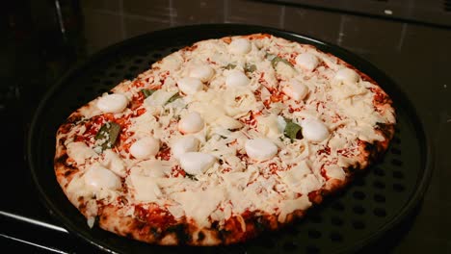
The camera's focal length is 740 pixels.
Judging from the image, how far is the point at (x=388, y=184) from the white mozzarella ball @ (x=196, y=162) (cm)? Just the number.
16.5
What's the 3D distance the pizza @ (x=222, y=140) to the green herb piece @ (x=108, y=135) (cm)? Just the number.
10.0
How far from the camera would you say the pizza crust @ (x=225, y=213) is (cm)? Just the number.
59.2
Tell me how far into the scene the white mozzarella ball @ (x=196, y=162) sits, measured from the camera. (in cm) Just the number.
62.1
